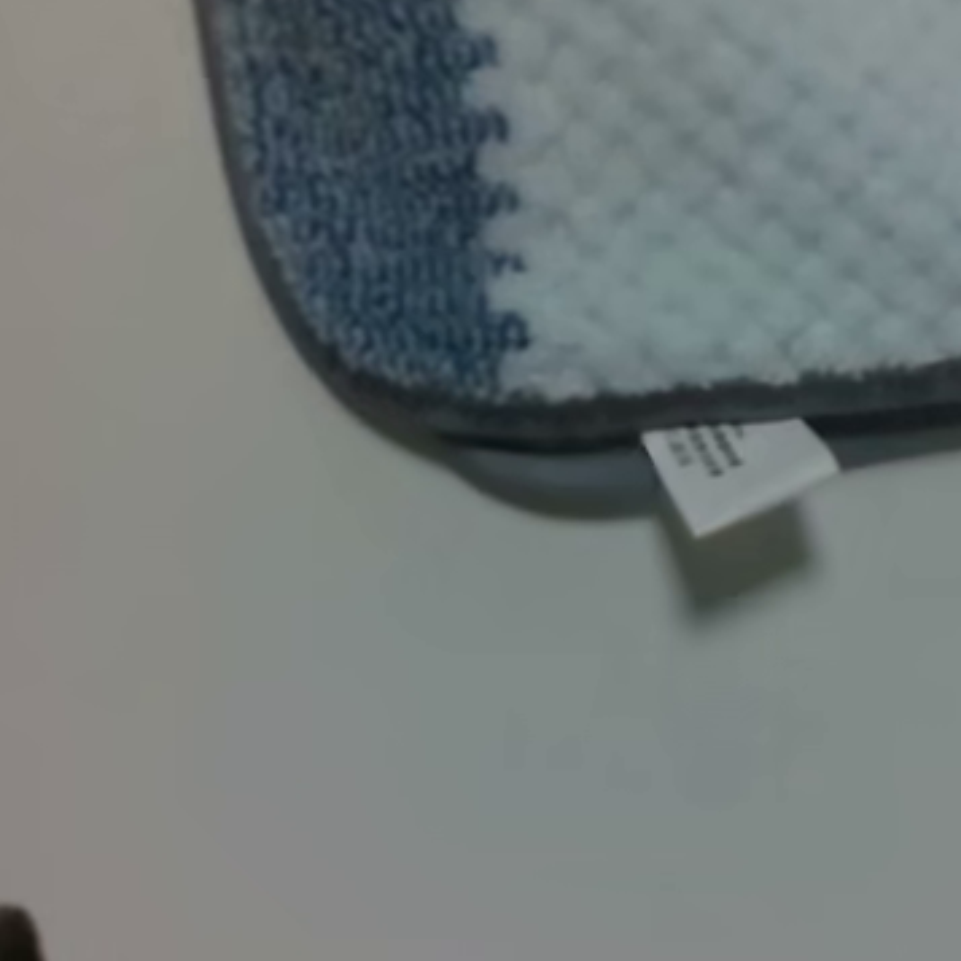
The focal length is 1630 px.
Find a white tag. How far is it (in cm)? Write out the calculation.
Location: (738, 472)
Opposite edges: (665, 489), (808, 428)
Size in the image = √((808 - 665)² + (489 - 428)²) = 155 px
Physical size ≈ 2.0 cm
Distance = focal length · physical size / size in the image = 1630 · 2.0 / 155 = 21.0 cm
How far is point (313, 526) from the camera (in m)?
0.215
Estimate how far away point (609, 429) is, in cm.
20.8
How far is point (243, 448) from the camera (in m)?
0.214
